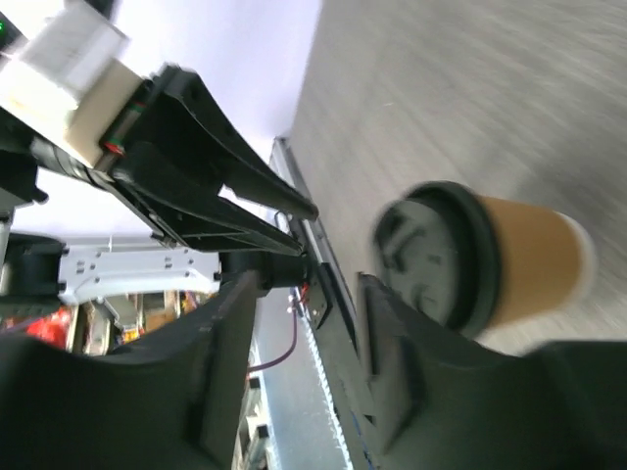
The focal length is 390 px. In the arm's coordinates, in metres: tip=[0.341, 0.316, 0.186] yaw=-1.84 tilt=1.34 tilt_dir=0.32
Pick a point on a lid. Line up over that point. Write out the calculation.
Lid: at (436, 249)
Where the gripper would land: (442, 278)
Error right in the image ~ -0.004 m
Error up in the image ~ 0.013 m
Image right, in the arm's axes = (cos(yaw), sin(yaw)) = (cos(-1.84), sin(-1.84)) = (-0.266, -0.964)
Image up, in the arm's axes = (-sin(yaw), cos(yaw)) = (0.964, -0.266)
Move = error right * image right + error up * image up = -0.004 * (-0.266, -0.964) + 0.013 * (0.964, -0.266) = (0.014, 0.000) m
New position = tip + move = (0.341, 0.316) + (0.014, 0.000) = (0.355, 0.316) m
Distance to move = sqrt(0.014**2 + 0.000**2) = 0.014 m
Already lined up (within 0.02 m)? 0.014 < 0.02, so yes
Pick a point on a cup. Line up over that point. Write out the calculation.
Cup: at (473, 259)
Where the gripper would land: (442, 278)
Error right in the image ~ 0.011 m
Error up in the image ~ 0.009 m
Image right, in the arm's axes = (cos(yaw), sin(yaw)) = (cos(-1.84), sin(-1.84)) = (-0.266, -0.964)
Image up, in the arm's axes = (-sin(yaw), cos(yaw)) = (0.964, -0.266)
Move = error right * image right + error up * image up = 0.011 * (-0.266, -0.964) + 0.009 * (0.964, -0.266) = (0.006, -0.013) m
New position = tip + move = (0.341, 0.316) + (0.006, -0.013) = (0.347, 0.303) m
Distance to move = sqrt(0.006**2 + (-0.013)**2) = 0.014 m
Already lined up (within 0.02 m)? 0.014 < 0.02, so yes
